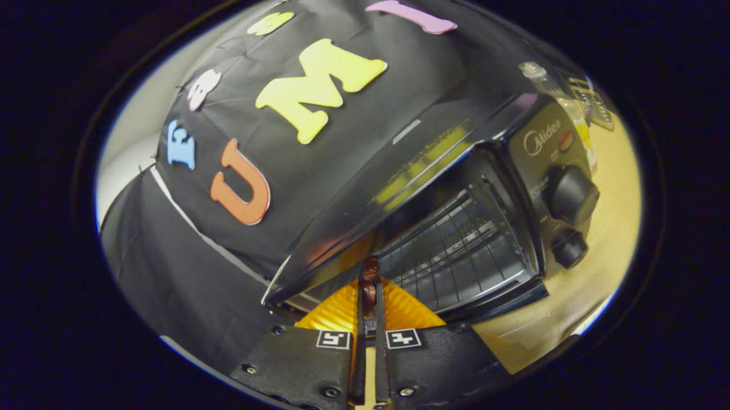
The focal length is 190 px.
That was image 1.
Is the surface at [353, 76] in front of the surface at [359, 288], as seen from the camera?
no

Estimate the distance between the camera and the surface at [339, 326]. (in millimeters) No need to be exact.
74 millimetres

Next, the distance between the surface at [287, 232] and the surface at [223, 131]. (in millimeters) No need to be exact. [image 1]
512 millimetres

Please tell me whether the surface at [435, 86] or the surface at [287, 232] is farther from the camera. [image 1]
the surface at [287, 232]

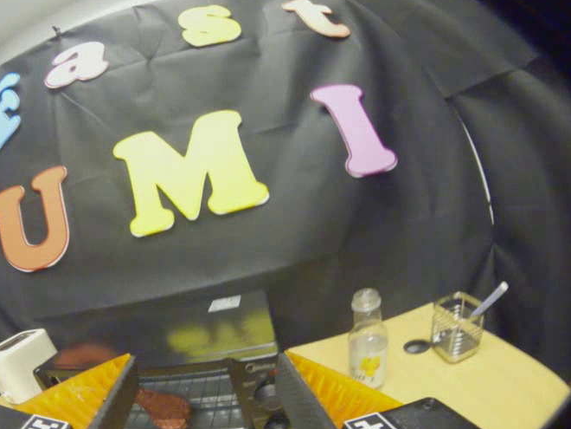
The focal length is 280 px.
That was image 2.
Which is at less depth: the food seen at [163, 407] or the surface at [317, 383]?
the surface at [317, 383]

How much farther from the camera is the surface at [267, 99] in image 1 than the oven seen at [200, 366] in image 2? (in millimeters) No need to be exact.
177 millimetres

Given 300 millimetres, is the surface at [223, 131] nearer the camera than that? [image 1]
no

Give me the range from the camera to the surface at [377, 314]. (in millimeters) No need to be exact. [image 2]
357 millimetres

